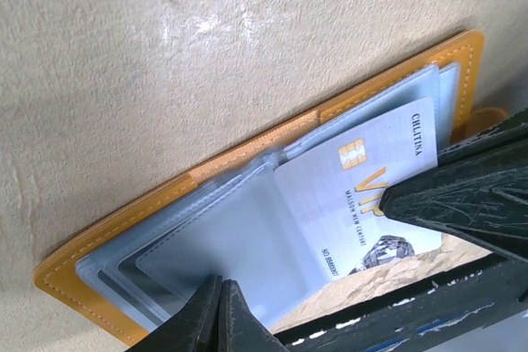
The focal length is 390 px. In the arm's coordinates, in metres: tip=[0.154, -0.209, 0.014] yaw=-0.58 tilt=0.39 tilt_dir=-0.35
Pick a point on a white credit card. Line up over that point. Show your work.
White credit card: at (333, 181)
Where the gripper would land: (211, 265)
Offset right in the image ~ 0.044 m
Offset up in the image ~ 0.035 m
Image right, in the arm's axes = (cos(yaw), sin(yaw)) = (cos(-0.58), sin(-0.58)) = (0.836, -0.548)
Image up, in the arm's axes = (-sin(yaw), cos(yaw)) = (0.548, 0.836)
Move = offset right * image right + offset up * image up = 0.044 * (0.836, -0.548) + 0.035 * (0.548, 0.836) = (0.056, 0.005) m
New position = tip + move = (0.154, -0.209) + (0.056, 0.005) = (0.210, -0.204) m
Length of the move = sqrt(0.056**2 + 0.005**2) = 0.056 m
Lined up to begin with (within 0.02 m)? 0.056 >= 0.02, so no
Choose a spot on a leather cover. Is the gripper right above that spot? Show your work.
Leather cover: at (55, 278)
Where the gripper would land: (211, 265)
Offset right in the image ~ -0.054 m
Offset up in the image ~ 0.020 m, after correcting for the viewing angle (in raw pixels, the point is below the landing spot)
Image right, in the arm's axes = (cos(yaw), sin(yaw)) = (cos(-0.58), sin(-0.58)) = (0.836, -0.548)
Image up, in the arm's axes = (-sin(yaw), cos(yaw)) = (0.548, 0.836)
Move = offset right * image right + offset up * image up = -0.054 * (0.836, -0.548) + 0.020 * (0.548, 0.836) = (-0.034, 0.046) m
New position = tip + move = (0.154, -0.209) + (-0.034, 0.046) = (0.120, -0.163) m
Length of the move = sqrt((-0.034)**2 + 0.046**2) = 0.057 m
Lined up (within 0.02 m)? 0.057 >= 0.02, so no
